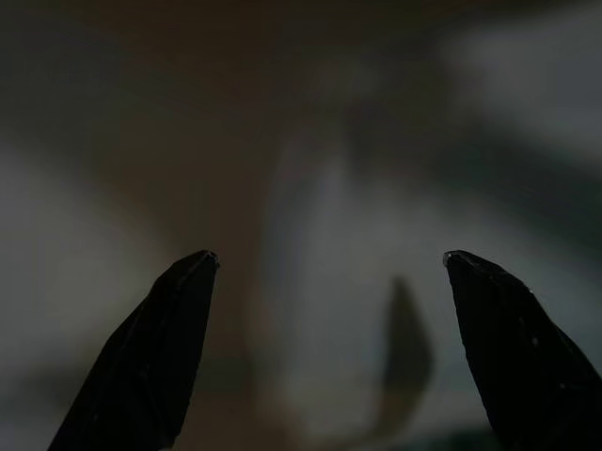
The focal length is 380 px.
**Question:** Estimate how far from the lens the surface at (532, 347) is.
(A) 2.8 in
(B) 1.2 in
(C) 1.9 in
**Answer:** (A) 2.8 in

**Question:** How distant is the surface at (112, 365) from the surface at (532, 347)?
(A) 3.0 in
(B) 6.6 in
(C) 31.8 in
(D) 14.5 in
**Answer:** (A) 3.0 in

**Question:** How far off is the surface at (164, 314) from whoever took this picture?
(A) 4.8 in
(B) 12.1 in
(C) 7.6 in
(D) 3.0 in
**Answer:** (D) 3.0 in

**Question:** I want to know how far the surface at (200, 259) is from the camera.
(A) 6.3 in
(B) 3.8 in
**Answer:** (B) 3.8 in

**Question:** Tell me the distance between the surface at (185, 399) and the surface at (138, 326).
**Answer:** 0.9 in.

**Question:** How far into the scene is the surface at (112, 365), counting from the camera?
(A) 0.5 in
(B) 2.7 in
(C) 1.5 in
(D) 0.8 in
**Answer:** (B) 2.7 in

**Question:** which one is more distant the surface at (138, 326) or the surface at (358, 364)
(A) the surface at (358, 364)
(B) the surface at (138, 326)
**Answer:** (A) the surface at (358, 364)

**Question:** At what distance from the camera does the surface at (185, 399) appear?
(A) 7.7 in
(B) 5.0 in
(C) 3.3 in
(D) 11.8 in
**Answer:** (C) 3.3 in

